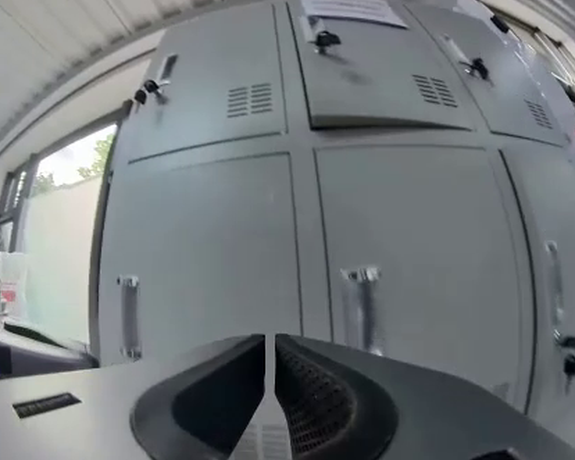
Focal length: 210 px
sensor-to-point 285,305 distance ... 21.4 cm
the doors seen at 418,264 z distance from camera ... 21.1 cm
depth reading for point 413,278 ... 20.8 cm
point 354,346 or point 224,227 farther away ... point 224,227
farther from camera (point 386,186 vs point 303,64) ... point 303,64
